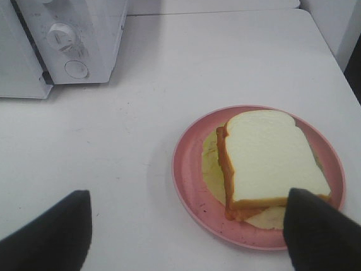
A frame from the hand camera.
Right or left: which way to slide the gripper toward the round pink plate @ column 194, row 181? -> right
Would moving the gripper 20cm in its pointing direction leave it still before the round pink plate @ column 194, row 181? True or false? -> true
